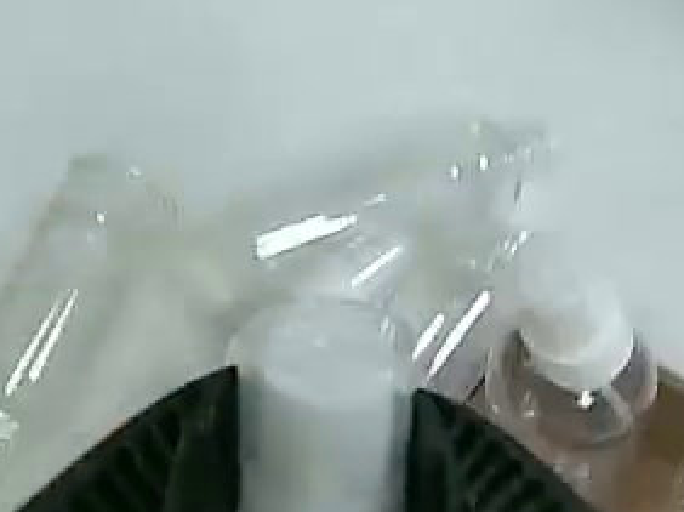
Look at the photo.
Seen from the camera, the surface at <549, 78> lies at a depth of 42.7 centimetres.
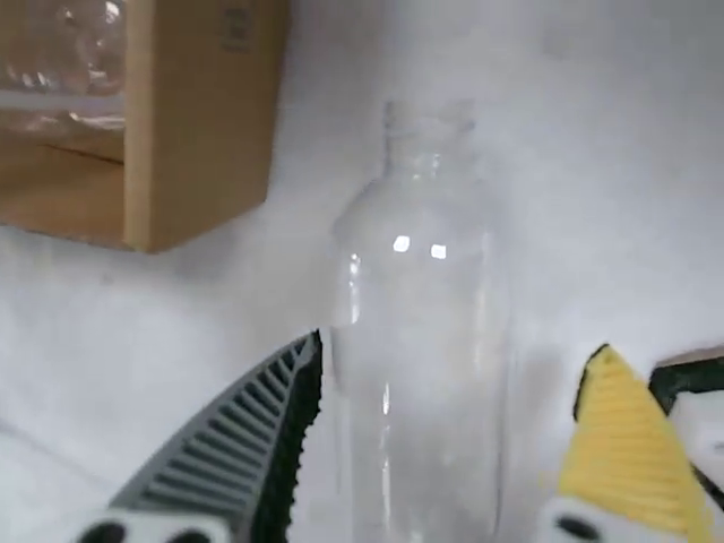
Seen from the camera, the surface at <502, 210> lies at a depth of 12.2 centimetres.
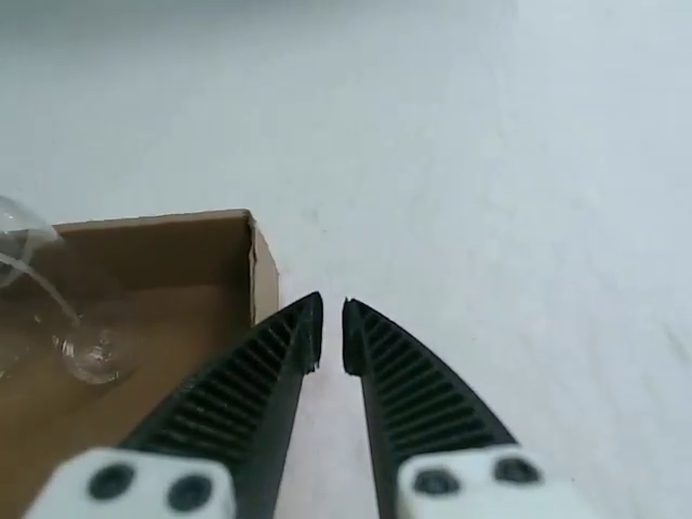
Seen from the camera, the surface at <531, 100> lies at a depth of 27.0 centimetres.
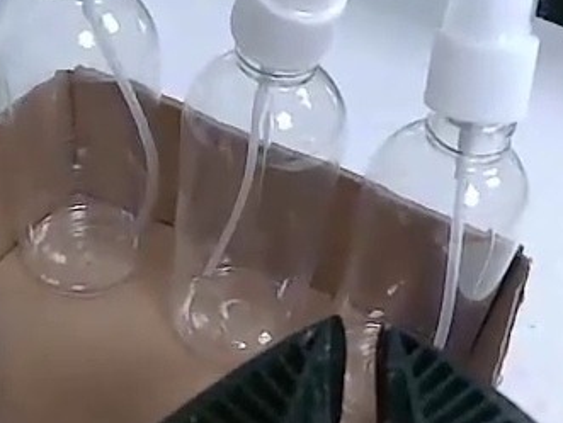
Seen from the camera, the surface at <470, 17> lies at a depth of 15.3 centimetres.
